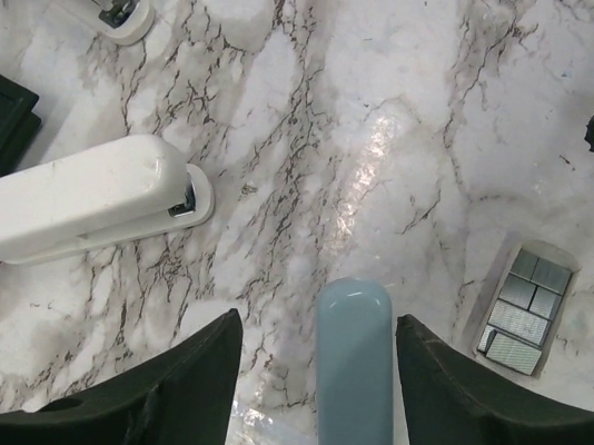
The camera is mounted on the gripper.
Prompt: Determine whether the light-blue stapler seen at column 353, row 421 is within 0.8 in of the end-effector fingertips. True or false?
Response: false

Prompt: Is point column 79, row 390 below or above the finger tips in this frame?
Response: below

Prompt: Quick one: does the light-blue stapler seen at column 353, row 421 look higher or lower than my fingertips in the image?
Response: lower

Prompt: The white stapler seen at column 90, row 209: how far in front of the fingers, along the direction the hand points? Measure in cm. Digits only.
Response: 4

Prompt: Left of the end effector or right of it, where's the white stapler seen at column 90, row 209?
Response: left

